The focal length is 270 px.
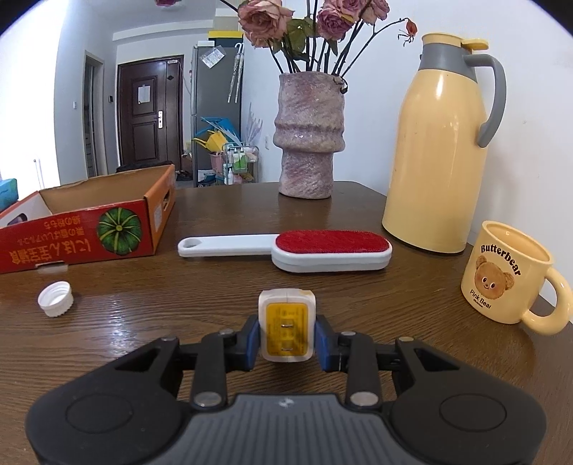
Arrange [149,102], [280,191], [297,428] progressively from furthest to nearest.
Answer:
[149,102], [280,191], [297,428]

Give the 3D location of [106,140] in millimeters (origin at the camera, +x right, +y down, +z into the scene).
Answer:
(-2775, -1801, 3067)

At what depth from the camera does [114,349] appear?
0.535 feet

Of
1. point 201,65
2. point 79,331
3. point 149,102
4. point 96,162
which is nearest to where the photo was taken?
point 79,331

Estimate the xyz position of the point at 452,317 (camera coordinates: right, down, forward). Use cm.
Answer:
(15.5, 5.6, 21.2)

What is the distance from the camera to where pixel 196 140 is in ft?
8.03

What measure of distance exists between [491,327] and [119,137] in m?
4.99

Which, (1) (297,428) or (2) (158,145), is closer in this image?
(1) (297,428)

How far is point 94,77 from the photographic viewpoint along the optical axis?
236.7 cm

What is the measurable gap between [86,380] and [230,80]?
3.08m

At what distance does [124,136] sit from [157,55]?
149.5cm

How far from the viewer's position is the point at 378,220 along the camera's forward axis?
0.42 meters

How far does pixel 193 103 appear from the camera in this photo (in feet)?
7.84

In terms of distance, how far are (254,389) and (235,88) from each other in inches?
119.48

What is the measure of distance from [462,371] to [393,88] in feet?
2.34

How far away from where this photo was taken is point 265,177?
1.84 metres

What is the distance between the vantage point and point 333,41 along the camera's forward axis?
0.32 metres

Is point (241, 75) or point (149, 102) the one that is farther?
point (149, 102)

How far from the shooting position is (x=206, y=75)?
7.410 ft

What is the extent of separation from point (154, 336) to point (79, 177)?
3.33 meters

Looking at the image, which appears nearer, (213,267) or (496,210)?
(213,267)

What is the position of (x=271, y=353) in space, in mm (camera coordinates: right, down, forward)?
(-8, 48, 129)

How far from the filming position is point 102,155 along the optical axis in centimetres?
298.7
